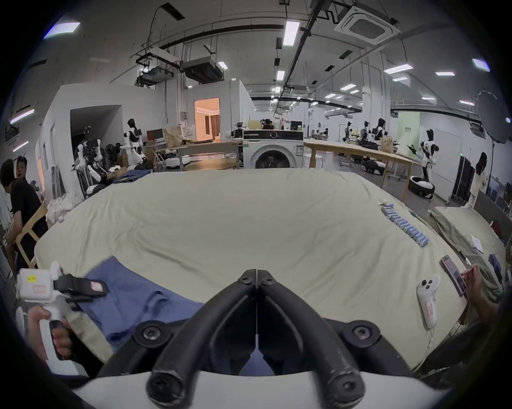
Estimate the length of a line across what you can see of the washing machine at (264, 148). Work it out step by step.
Actual size ≈ 58.2 cm
Edge pixels: (242, 148), (303, 148)
Size in pixels = 303 − 242 = 61 px
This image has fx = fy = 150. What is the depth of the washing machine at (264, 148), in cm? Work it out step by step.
Depth = focal length × actual size / size in pixels = 150 × 58.2 / 61 = 143.1 cm
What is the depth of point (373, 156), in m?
1.258
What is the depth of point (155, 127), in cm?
441.4
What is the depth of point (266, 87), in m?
6.646
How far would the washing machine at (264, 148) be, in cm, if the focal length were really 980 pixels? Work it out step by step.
Depth = focal length × actual size / size in pixels = 980 × 58.2 / 61 = 935.0 cm
